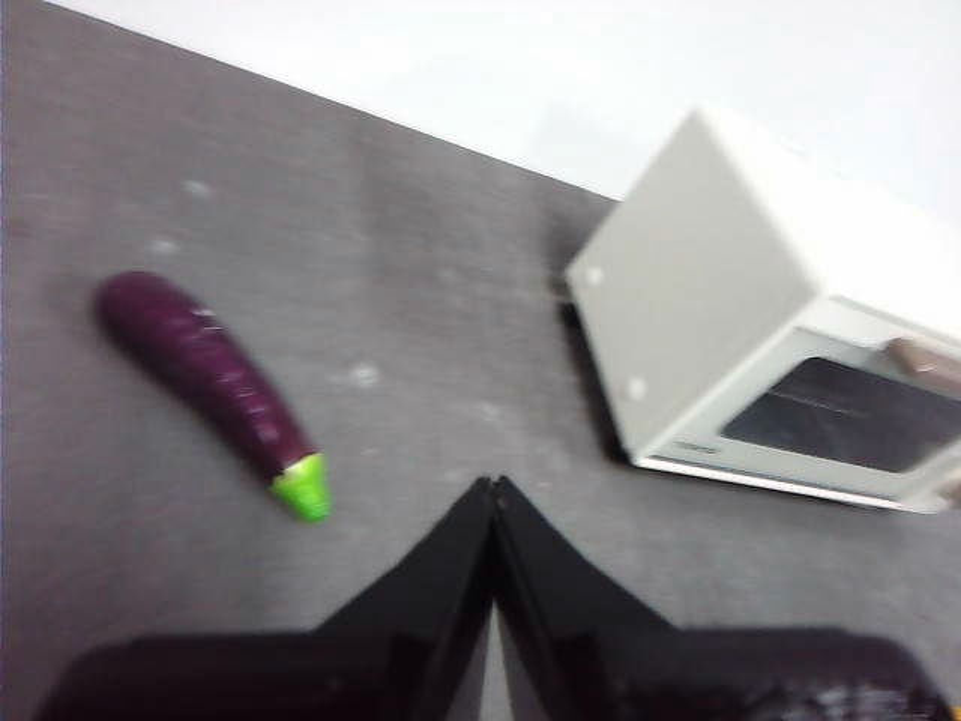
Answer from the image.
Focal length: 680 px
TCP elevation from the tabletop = 0.222m.
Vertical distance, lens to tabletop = 0.316m.
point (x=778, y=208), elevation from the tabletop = 0.200m.
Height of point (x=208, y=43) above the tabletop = 0.020m.
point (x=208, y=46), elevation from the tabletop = 0.017m.
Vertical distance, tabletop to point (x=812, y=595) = 0.000m.
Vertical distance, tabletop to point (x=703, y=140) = 0.190m.
